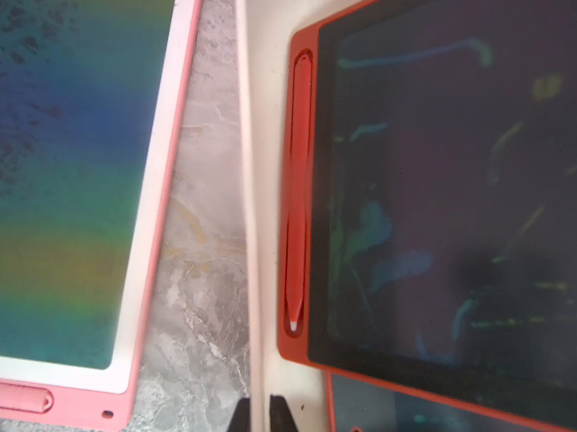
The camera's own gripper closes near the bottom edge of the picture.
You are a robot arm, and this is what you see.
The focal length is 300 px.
[request] What's the horizontal offset of the writing tablet located at (484, 272) from the tool tip in this view?
1: 0.062 meters to the left
2: 0.062 meters to the right
[reply] 2
[request] Give the horizontal offset in the image from the fingertips to the stylus located at (302, 78). Report lengths in m.
[reply] 0.017 meters to the right
[request] Advance the TCP 0.05 meters along its approach direction: would it remain short of the stylus located at (302, 78)?
1: Yes
2: No
[reply] 1
[request] Looking at the wrist camera feed, what's the up/down separation between the stylus located at (302, 78) and the gripper's pointing line?
1: 0.090 meters down
2: 0.090 meters up
[reply] 2
[request] How far forward, along the gripper's axis, is the writing tablet located at (484, 272) from the tips of the jaws? Report lengths in m.
[reply] 0.008 meters
